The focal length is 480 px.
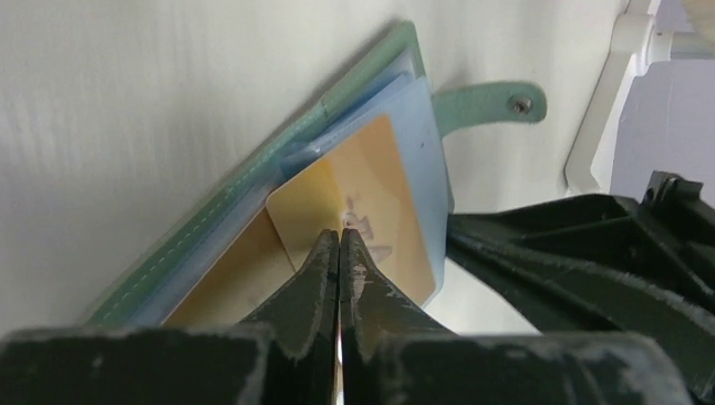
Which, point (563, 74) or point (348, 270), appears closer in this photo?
point (348, 270)

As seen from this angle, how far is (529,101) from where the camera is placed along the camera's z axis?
0.23 metres

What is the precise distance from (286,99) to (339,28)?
0.109ft

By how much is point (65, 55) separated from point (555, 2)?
30.5 centimetres

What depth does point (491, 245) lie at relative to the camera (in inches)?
7.88

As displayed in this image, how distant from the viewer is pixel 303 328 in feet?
0.25

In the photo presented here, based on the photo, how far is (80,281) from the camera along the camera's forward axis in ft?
0.35

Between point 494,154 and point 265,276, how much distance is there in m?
0.18

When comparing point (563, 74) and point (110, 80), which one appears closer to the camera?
point (110, 80)

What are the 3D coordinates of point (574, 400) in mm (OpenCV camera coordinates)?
(14, 13, 31)

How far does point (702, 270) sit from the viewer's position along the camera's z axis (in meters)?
0.16

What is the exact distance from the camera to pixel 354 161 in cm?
14.9

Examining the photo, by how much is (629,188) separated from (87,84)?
64.6 cm

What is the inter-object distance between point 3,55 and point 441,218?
0.16 m

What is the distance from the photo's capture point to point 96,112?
0.10 m

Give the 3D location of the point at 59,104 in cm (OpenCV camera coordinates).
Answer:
(-6.2, -2.1, 9.7)

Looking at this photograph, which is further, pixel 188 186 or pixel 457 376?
pixel 188 186

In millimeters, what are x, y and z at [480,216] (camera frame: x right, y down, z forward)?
(56, 6, 221)

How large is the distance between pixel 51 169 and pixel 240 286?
0.06 metres

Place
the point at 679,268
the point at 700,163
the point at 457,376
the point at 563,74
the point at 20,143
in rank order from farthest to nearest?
the point at 700,163, the point at 563,74, the point at 679,268, the point at 20,143, the point at 457,376

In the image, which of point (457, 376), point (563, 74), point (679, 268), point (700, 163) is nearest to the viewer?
point (457, 376)

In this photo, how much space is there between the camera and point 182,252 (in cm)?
12.4

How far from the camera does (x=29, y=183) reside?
0.314 feet
